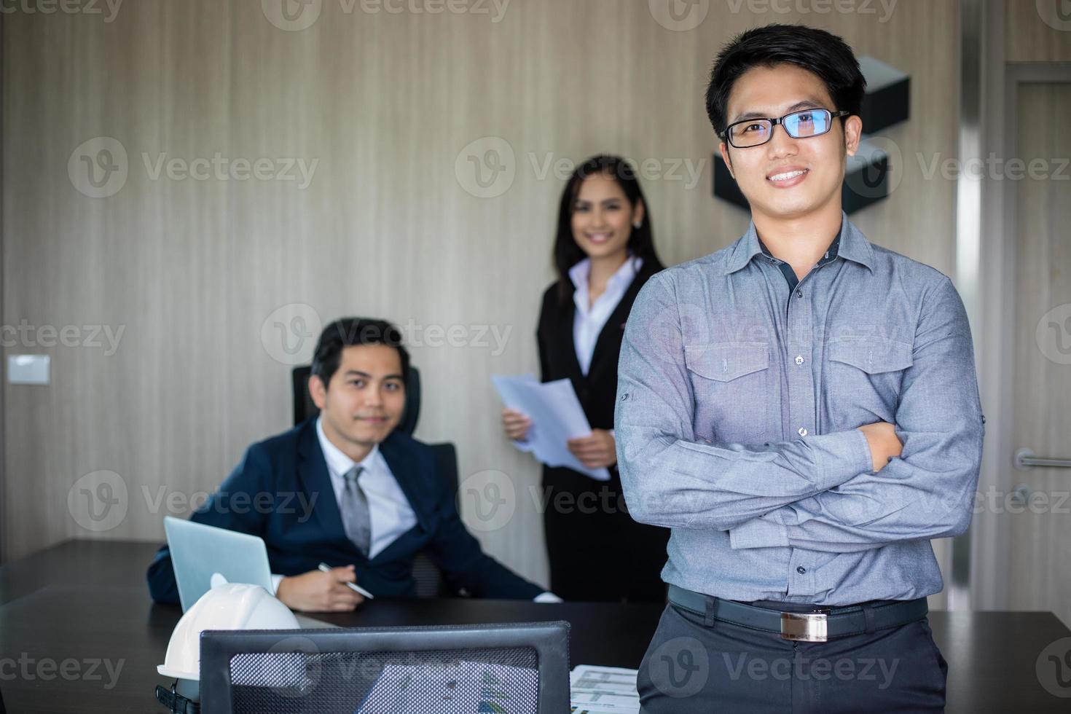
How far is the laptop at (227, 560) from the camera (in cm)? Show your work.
Endpoints: (172, 564), (266, 548)
Real size ≈ 17.8 cm
Size in the image = √((266 − 172)² + (564 − 548)²) = 95 px
Focal length ≈ 970 px
Distance from the camera = focal length × real size ÷ size in the image = 970 × 17.8 ÷ 95 = 181.7 cm
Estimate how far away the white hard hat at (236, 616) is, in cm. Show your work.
Endpoints: (157, 671), (285, 605)
Real size ≈ 19.9 cm
Size in the image = √((285 − 157)² + (671 − 605)²) = 144 px
Distance from the camera = focal length × real size ÷ size in the image = 970 × 19.9 ÷ 144 = 134.0 cm
